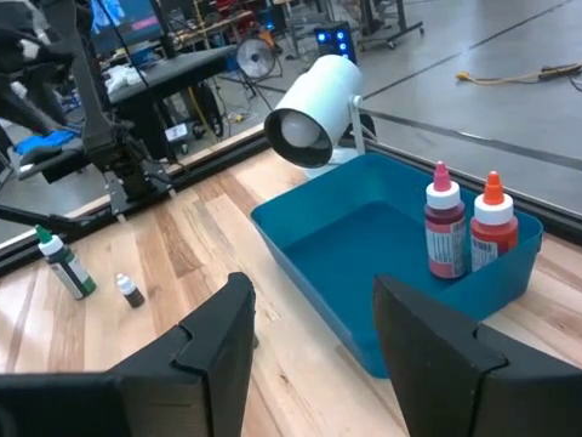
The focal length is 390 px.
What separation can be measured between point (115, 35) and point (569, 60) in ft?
11.126

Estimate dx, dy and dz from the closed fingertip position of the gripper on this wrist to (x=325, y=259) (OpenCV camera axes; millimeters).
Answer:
(35, 30, 370)

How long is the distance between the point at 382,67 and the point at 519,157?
94.60 inches

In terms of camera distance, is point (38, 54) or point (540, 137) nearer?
point (38, 54)

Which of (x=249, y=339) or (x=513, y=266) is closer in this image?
(x=249, y=339)

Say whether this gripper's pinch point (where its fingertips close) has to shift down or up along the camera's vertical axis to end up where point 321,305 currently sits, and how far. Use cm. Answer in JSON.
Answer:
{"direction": "down", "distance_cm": 5.7}

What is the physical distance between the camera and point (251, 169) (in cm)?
77.6

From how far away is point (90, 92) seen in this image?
66.4 cm

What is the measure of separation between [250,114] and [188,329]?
13.156 ft

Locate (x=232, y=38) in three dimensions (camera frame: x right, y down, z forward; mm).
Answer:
(-714, -2171, 4741)

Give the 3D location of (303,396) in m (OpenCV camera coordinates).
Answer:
(0.010, 0.151, 0.335)

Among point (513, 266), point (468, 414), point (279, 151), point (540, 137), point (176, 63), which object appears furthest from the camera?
point (540, 137)

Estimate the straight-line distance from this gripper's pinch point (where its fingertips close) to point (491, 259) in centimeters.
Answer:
28.0

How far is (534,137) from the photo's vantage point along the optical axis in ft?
7.886

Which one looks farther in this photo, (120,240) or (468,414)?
(120,240)

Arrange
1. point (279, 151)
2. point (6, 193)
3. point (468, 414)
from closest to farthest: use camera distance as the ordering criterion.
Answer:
point (468, 414) → point (279, 151) → point (6, 193)

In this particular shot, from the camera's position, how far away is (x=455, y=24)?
15.105 ft

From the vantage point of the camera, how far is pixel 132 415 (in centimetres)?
3.7

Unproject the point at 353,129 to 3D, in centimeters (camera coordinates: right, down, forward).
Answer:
(9.6, -13.8, 61.8)

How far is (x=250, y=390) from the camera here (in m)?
0.354

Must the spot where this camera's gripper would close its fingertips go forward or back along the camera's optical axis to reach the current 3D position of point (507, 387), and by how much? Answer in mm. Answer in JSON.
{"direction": "back", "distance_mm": 55}

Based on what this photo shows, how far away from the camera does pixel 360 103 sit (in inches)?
23.35

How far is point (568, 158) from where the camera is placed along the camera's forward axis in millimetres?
2133

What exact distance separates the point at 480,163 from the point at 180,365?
2.570 metres

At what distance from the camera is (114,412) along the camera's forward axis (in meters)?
0.036

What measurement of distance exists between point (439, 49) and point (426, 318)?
4.666m

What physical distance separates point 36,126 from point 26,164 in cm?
73.0
